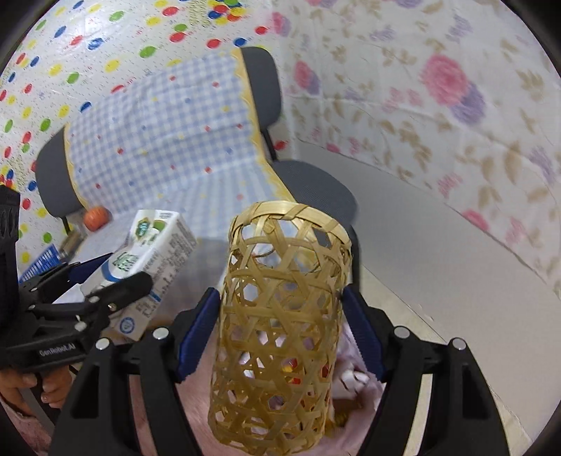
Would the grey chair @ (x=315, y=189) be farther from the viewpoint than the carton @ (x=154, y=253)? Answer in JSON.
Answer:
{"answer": true}
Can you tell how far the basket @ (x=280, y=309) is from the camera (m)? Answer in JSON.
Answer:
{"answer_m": 0.092}
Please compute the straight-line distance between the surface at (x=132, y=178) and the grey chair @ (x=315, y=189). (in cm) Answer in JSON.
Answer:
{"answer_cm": 47.7}
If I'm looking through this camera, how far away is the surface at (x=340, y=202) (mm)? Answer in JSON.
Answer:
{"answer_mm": 331}
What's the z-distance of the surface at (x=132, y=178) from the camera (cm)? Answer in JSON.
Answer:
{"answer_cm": 47.0}
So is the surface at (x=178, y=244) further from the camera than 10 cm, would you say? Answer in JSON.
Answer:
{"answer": true}
